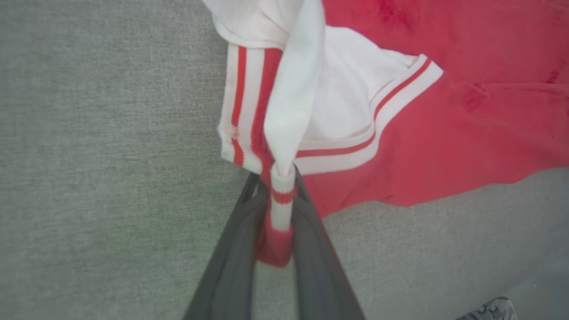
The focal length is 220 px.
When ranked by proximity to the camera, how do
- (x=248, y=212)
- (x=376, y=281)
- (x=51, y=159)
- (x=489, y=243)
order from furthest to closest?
(x=489, y=243)
(x=376, y=281)
(x=51, y=159)
(x=248, y=212)

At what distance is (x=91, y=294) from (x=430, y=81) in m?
0.24

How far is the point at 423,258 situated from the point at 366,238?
2.27 inches

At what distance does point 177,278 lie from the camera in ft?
0.38

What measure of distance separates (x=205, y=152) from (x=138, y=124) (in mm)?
37

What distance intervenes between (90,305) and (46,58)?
0.423ft

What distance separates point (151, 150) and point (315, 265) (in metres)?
0.10

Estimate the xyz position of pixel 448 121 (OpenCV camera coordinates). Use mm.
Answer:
(128, -24, 165)

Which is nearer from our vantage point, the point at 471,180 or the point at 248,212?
the point at 248,212

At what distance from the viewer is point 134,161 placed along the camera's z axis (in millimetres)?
112

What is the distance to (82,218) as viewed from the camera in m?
0.10

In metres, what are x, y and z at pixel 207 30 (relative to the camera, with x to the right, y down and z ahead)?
(-0.045, -0.072, 0.128)

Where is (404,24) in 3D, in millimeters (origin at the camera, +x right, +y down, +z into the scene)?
(91, -96, 160)

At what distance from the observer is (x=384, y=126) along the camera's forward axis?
0.479ft

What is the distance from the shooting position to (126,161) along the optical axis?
111 millimetres

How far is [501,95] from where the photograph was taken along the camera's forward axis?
0.599ft

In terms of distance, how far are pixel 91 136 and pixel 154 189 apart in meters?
0.04

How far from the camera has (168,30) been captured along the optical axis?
0.12 meters

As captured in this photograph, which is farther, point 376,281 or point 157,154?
point 376,281

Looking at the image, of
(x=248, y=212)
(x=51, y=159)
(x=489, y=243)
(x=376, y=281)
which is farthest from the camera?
(x=489, y=243)

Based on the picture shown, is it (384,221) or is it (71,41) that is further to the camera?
(384,221)

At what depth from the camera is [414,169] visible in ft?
0.51

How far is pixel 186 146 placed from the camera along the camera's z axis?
0.12 m
